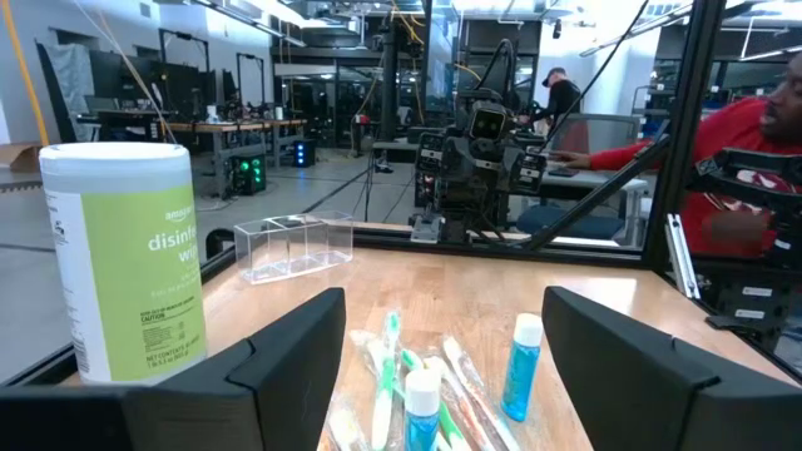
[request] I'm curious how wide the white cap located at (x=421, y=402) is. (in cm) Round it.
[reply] Around 2 cm, I'd say.
